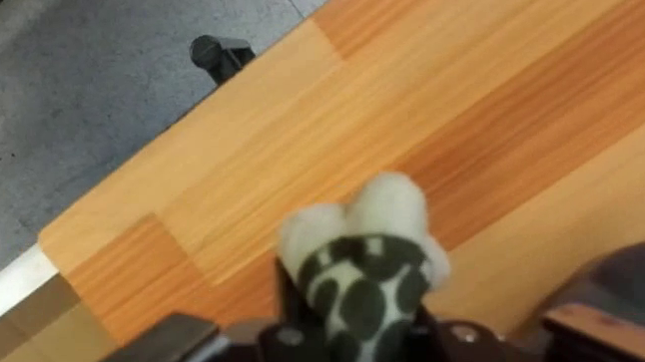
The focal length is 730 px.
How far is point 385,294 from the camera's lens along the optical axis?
5.35 inches

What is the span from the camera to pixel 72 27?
75.3 cm

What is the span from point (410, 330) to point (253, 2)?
653 mm

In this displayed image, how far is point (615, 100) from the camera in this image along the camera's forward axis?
210 mm

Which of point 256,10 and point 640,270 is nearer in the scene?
point 640,270

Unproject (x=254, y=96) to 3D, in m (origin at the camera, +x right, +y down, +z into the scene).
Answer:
(-0.020, -0.024, 0.209)

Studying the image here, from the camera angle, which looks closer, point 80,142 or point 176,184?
point 176,184

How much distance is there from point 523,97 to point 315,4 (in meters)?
0.563

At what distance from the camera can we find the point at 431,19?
20.5 cm

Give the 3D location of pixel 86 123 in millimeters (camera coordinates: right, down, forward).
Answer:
(-256, -64, 776)

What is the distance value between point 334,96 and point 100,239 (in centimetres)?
8.2

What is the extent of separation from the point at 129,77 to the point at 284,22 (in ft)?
0.565

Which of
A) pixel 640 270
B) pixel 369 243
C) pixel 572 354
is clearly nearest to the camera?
pixel 572 354

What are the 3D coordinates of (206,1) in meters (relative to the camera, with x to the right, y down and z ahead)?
(-0.119, -0.183, 0.749)

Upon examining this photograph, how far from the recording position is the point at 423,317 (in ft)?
0.457

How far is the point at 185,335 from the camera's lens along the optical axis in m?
0.119

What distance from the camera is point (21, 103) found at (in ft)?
2.527

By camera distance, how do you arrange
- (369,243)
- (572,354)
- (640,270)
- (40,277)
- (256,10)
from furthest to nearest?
(256,10)
(40,277)
(640,270)
(369,243)
(572,354)

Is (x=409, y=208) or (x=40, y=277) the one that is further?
(x=40, y=277)

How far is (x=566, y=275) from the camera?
0.217 m

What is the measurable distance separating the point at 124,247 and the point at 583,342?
0.138m

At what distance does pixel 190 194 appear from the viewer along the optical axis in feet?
0.703

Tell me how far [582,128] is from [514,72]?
0.079 ft
